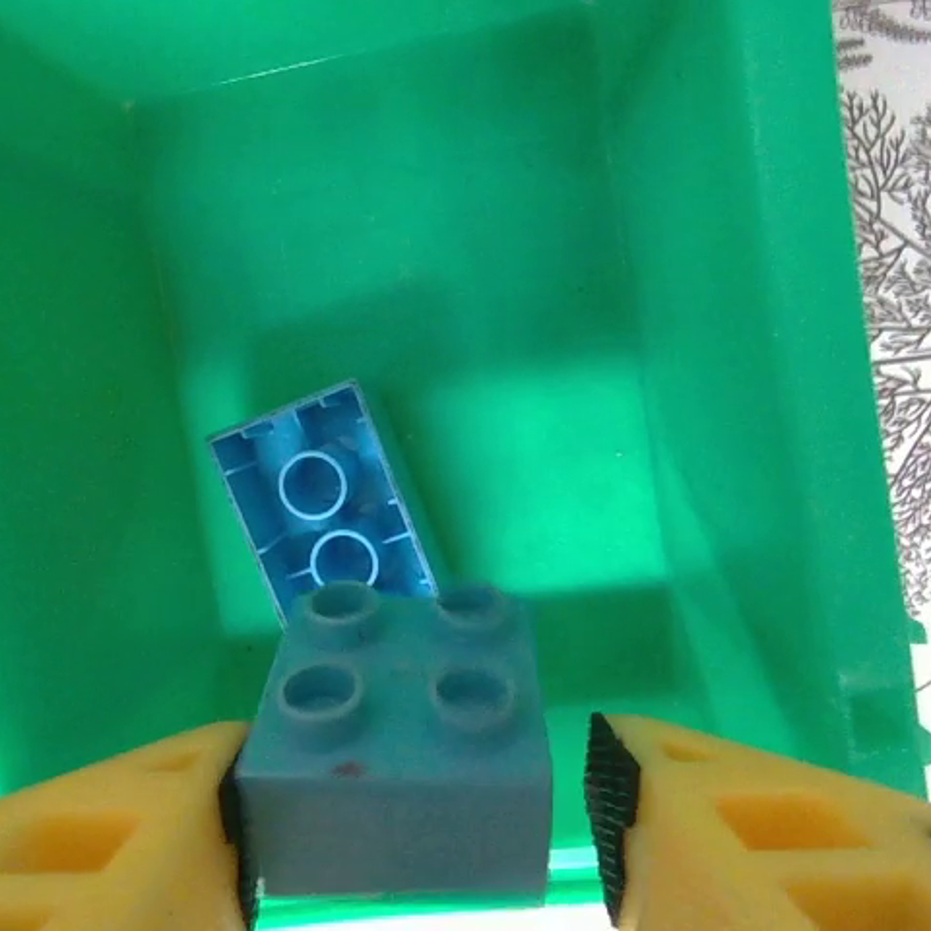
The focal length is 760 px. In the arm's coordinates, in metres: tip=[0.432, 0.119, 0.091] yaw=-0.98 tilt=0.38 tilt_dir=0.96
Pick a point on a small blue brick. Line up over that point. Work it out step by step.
Small blue brick: pixel (394, 770)
Going straight down, the gripper lands at: (428, 753)
Error right in the image ≈ -0.001 m
Error up in the image ≈ 0.006 m (measured parallel to the ground, though from here the point appears below the landing spot)
Image right, in the arm's axes = (cos(yaw), sin(yaw)) = (cos(-0.98), sin(-0.98)) = (0.557, -0.830)
Image up, in the arm's axes = (-sin(yaw), cos(yaw)) = (0.830, 0.557)
Move = error right · image right + error up · image up = -0.001 · (0.557, -0.830) + 0.006 · (0.830, 0.557) = (0.004, 0.004) m
Target = tip + move = (0.432, 0.119) + (0.004, 0.004) = (0.436, 0.123) m
Distance to move = √(0.004² + 0.004²) = 0.006 m
Lined up already (within 0.02 m)? 0.006 < 0.02, so yes
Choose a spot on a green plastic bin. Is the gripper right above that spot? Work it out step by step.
Green plastic bin: pixel (105, 227)
Going straight down, the gripper lands at: (428, 753)
Error right in the image ≈ -0.068 m
Error up in the image ≈ 0.078 m
Image right, in the arm's axes = (cos(yaw), sin(yaw)) = (cos(-0.98), sin(-0.98)) = (0.557, -0.830)
Image up, in the arm's axes = (-sin(yaw), cos(yaw)) = (0.830, 0.557)
Move = error right · image right + error up · image up = -0.068 · (0.557, -0.830) + 0.078 · (0.830, 0.557) = (0.027, 0.100) m
Target = tip + move = (0.432, 0.119) + (0.027, 0.100) = (0.459, 0.219) m
Distance to move = √(0.027² + 0.100²) = 0.104 m
Lined up (within 0.02 m)? 0.104 ≥ 0.02, so no
